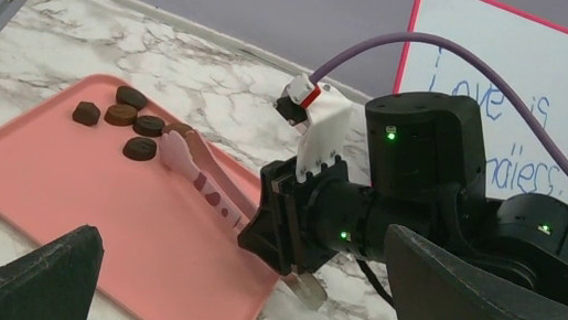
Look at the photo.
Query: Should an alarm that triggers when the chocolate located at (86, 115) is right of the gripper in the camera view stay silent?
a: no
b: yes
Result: b: yes
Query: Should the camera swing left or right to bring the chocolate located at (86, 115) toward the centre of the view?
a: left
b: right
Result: a: left
